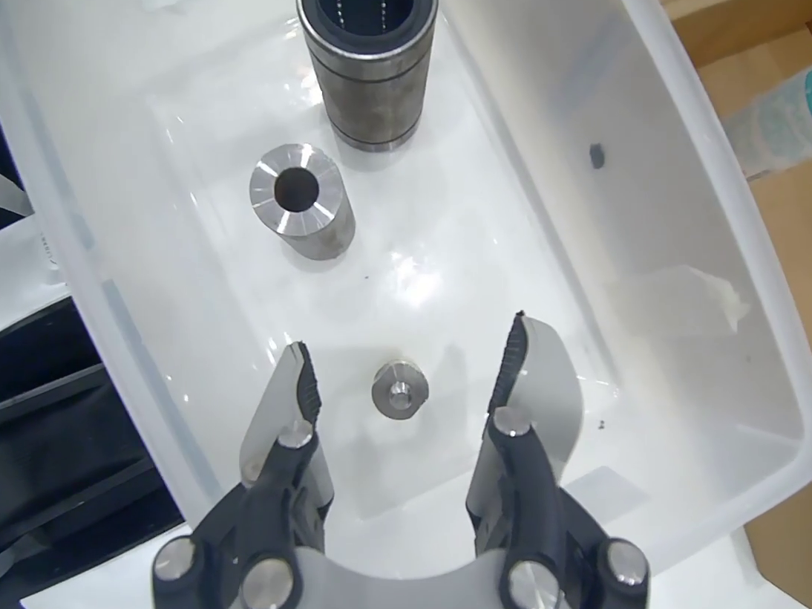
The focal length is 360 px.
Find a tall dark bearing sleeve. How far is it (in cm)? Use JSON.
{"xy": [370, 56], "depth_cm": 12.2}
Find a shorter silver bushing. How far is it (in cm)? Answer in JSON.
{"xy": [298, 210], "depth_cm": 14.5}
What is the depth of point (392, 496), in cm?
20.2
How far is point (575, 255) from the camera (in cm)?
19.6
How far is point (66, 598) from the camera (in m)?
0.400
